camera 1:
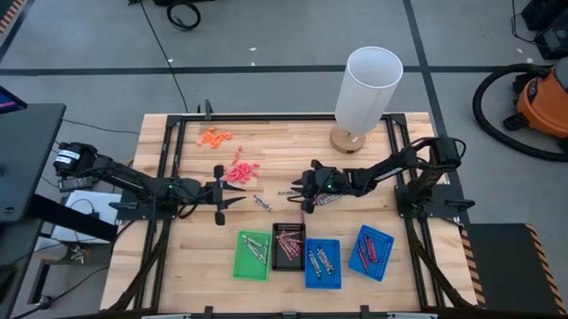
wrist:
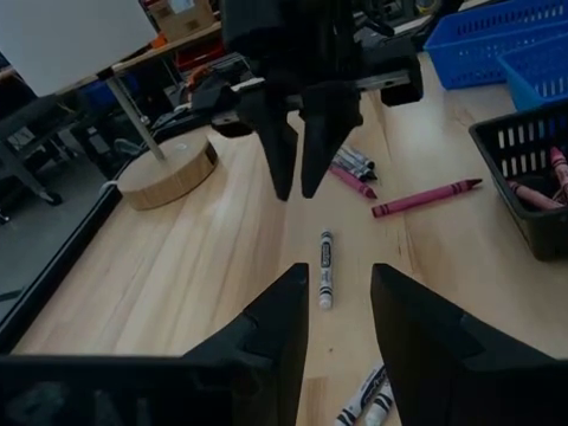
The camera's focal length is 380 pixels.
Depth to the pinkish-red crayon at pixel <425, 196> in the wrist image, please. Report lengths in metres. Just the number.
0.311
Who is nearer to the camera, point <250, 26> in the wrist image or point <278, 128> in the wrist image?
point <250, 26> in the wrist image
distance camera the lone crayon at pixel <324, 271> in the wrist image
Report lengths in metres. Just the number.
0.295
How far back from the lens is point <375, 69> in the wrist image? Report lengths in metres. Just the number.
0.258
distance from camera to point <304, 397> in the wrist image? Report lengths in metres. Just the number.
0.224
